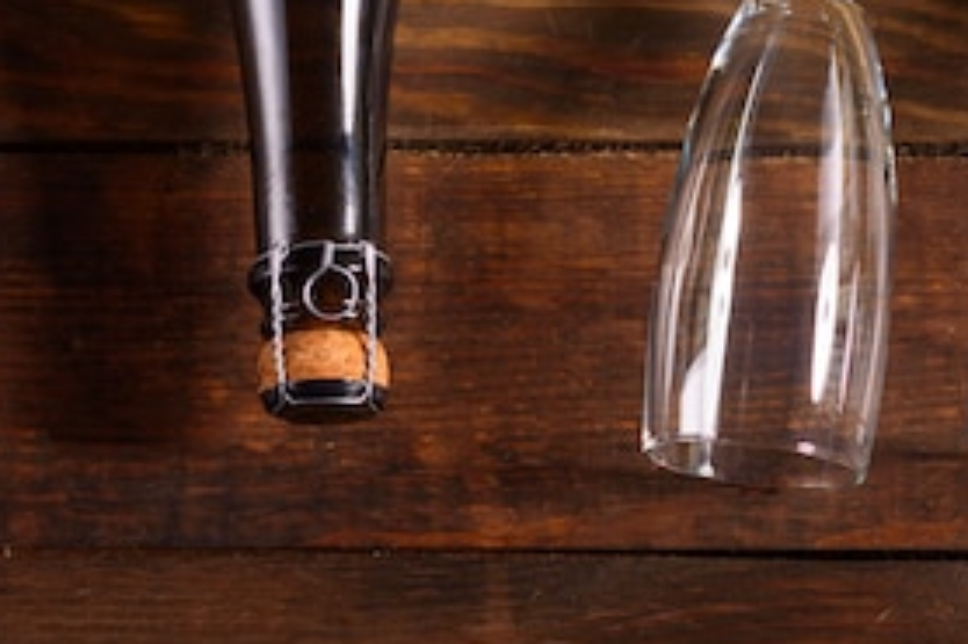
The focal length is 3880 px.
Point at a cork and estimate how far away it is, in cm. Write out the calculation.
Position in the image: (325, 356)
Opposite edges: (259, 360), (384, 356)
Apparent size = √((384 − 259)² + (360 − 356)²) = 125 px
Real size ≈ 2.9 cm
Distance from the camera = focal length × real size / apparent size = 3880 × 2.9 / 125 = 90.0 cm
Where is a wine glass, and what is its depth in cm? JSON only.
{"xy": [795, 81], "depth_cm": 89.9}
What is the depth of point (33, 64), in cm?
97.7
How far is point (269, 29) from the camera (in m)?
0.910
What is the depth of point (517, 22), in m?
0.982
